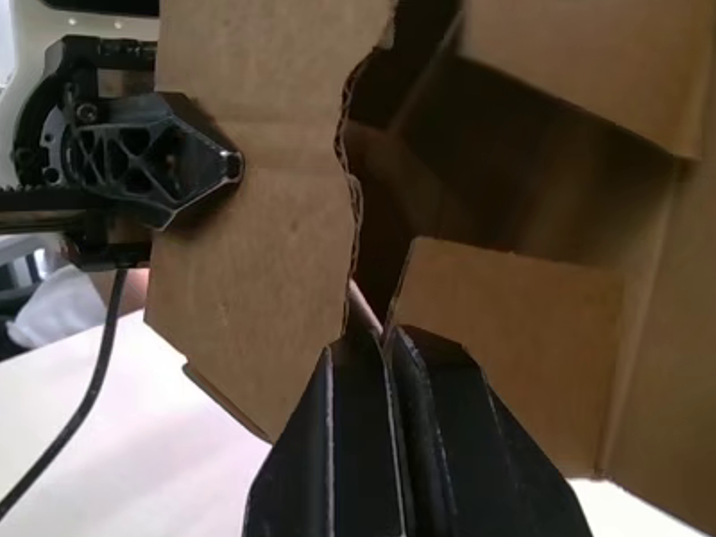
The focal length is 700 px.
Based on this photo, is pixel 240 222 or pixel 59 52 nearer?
pixel 240 222

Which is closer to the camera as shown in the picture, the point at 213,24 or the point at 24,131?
the point at 213,24

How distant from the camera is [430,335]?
9.1 centimetres

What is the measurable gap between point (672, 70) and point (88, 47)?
0.133m

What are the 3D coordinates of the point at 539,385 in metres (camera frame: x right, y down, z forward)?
(0.033, 0.021, 0.126)

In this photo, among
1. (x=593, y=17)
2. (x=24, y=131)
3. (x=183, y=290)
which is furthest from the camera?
(x=24, y=131)

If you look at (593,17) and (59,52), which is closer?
(593,17)

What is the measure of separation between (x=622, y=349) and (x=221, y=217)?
0.080m

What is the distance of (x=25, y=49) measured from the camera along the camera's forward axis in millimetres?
188

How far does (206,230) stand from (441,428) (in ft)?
0.260

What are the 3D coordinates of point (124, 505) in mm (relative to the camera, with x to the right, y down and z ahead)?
(-148, 151, 429)

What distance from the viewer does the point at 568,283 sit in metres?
0.127

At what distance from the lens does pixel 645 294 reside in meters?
0.129

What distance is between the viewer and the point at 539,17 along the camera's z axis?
0.349ft

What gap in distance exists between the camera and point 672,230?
0.126 metres

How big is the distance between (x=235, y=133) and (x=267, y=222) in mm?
19

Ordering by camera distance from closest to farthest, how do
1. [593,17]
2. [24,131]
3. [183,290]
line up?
[593,17], [183,290], [24,131]

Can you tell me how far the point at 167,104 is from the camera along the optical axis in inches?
5.30

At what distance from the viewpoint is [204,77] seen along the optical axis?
13.3 cm

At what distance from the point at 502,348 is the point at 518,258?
16 millimetres

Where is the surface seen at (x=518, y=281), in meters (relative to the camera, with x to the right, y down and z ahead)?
(0.028, 0.003, 0.124)

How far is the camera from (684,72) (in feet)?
0.396
